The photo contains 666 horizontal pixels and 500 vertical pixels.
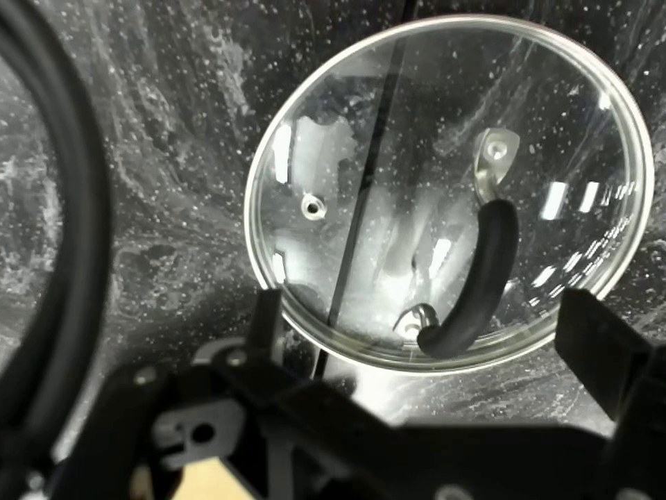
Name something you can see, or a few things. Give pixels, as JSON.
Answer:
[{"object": "clear glass lid", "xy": [430, 187]}]

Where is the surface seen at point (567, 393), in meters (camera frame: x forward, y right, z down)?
(0.288, 0.131, 0.080)

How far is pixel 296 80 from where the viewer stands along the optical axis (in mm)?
198

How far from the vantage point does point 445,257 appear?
0.787 ft

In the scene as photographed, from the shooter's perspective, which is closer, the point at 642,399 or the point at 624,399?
the point at 642,399

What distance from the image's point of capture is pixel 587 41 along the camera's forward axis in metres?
0.192

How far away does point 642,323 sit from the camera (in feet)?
0.860

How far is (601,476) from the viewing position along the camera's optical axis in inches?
2.90

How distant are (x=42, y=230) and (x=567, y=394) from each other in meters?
0.285

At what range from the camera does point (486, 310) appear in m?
0.160

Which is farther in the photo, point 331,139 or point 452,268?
point 452,268

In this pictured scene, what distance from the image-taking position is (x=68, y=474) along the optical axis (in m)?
0.081

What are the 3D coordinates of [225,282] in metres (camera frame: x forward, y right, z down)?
(0.247, -0.052, 0.016)

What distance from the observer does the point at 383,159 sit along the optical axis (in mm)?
215

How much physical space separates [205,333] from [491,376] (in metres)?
0.156

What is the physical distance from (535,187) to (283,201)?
10.9cm

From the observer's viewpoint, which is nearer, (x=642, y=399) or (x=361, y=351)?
(x=642, y=399)

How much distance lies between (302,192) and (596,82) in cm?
12.4
